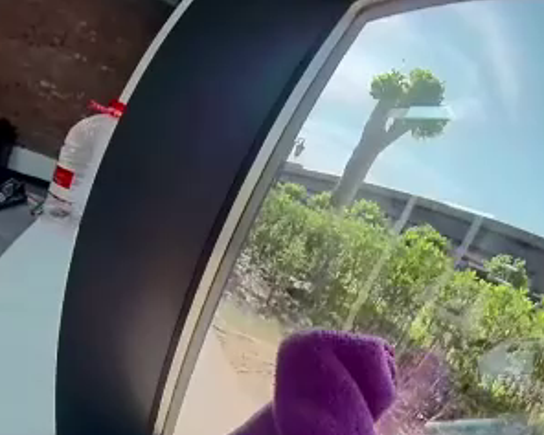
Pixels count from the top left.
Which has the lower depth value, the spot at pixel column 153, row 305 or the purple cloth? Reply in plain English. It's the purple cloth.
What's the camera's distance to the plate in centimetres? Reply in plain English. This image doesn't seem to have a plate in it.
Work out how far the spot at pixel column 223, row 103 is from the camera's viewpoint. Give it in centimetres. Reply in plain English. That's 25.3 centimeters.
